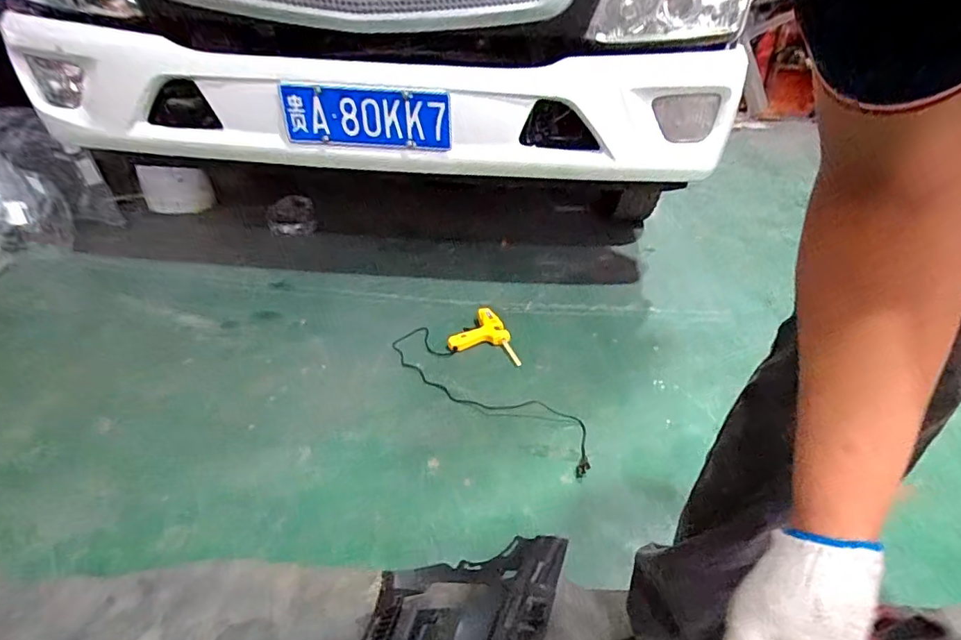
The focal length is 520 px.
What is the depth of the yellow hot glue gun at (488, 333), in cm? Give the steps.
Edges: (447, 339), (511, 339)
Actual size ≈ 16.8 cm
Size in the image = 511 - 447 = 64 px
Distance = focal length * actual size / size in the image = 520 * 16.8 / 64 = 136.5 cm
